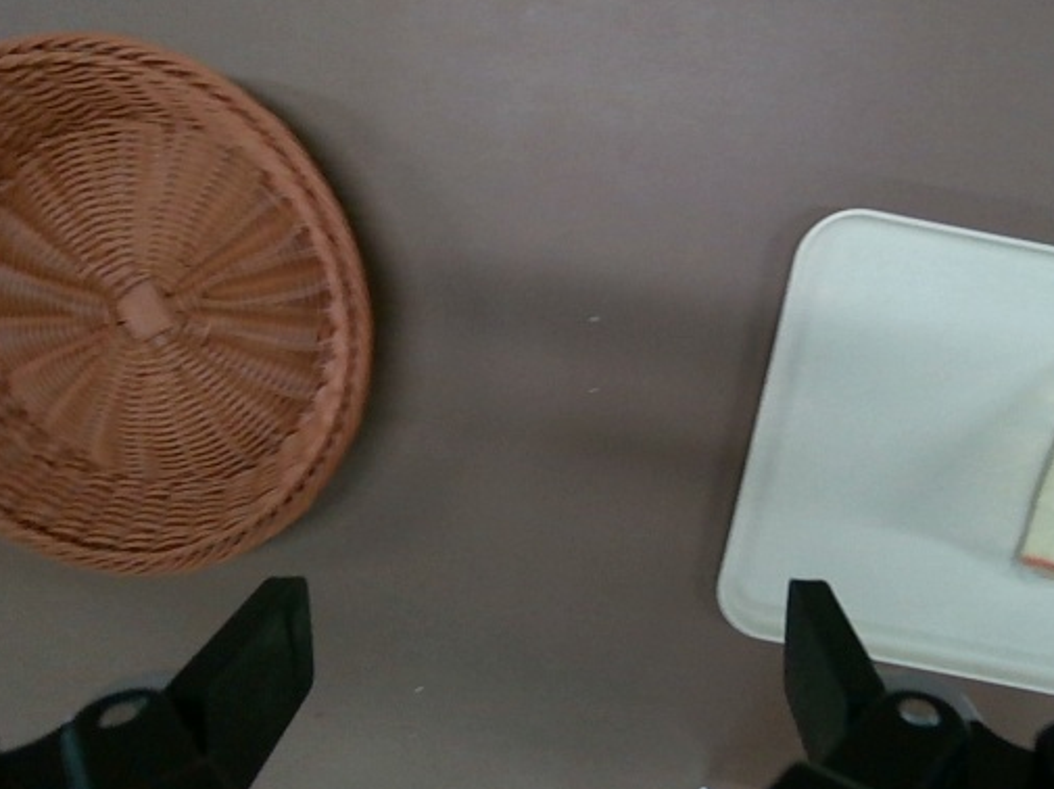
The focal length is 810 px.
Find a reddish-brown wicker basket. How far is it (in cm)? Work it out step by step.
Pixel: (132, 299)
Edge pixels: (156, 49), (156, 572)
Size in pixels = 572 - 49 = 523 px
True size ≈ 28.3 cm
Depth = focal length · true size / size in pixels = 810 · 28.3 / 523 = 43.8 cm
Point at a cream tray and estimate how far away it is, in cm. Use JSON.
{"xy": [923, 385], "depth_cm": 46.5}
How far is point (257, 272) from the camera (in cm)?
46.1
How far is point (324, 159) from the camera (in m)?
0.457
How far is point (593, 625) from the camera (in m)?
0.511
